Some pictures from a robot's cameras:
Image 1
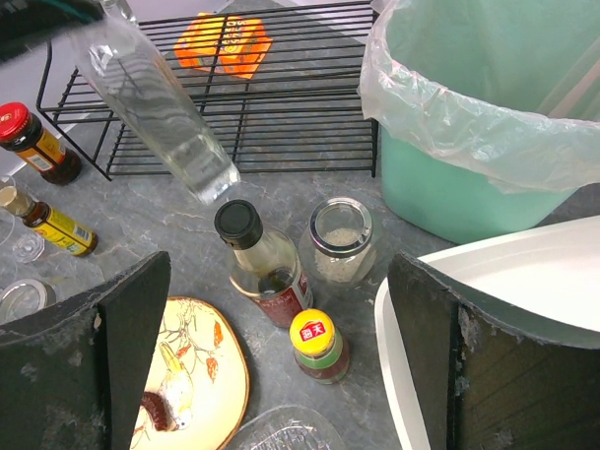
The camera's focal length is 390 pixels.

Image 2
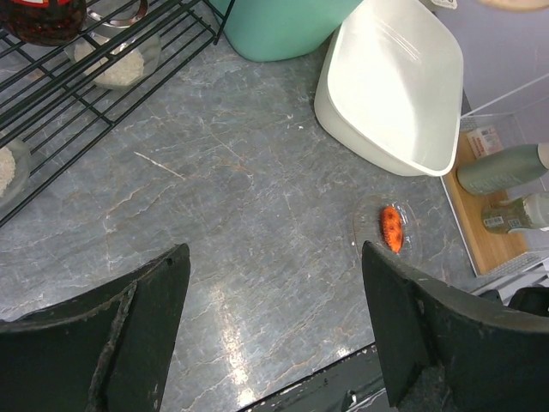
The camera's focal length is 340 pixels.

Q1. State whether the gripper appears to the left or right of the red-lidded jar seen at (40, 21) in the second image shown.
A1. Right

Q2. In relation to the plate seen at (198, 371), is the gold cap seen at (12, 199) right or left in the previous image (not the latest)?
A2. Left

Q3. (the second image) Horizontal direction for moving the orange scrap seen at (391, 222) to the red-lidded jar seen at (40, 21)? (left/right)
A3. Left

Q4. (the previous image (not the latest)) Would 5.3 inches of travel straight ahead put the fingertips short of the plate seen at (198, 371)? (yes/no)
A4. No

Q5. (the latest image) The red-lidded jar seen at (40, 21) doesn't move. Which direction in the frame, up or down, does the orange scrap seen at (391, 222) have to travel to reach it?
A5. Up

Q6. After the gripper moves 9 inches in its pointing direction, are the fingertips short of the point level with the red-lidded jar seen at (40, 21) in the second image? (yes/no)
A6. No

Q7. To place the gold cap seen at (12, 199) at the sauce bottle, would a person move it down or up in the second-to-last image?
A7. Down

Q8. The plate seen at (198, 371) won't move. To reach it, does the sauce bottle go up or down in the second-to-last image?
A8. Down

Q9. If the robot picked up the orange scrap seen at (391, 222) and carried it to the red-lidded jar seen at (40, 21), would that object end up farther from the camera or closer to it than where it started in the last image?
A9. Closer

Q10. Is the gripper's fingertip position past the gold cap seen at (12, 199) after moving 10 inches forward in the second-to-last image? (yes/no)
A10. Yes

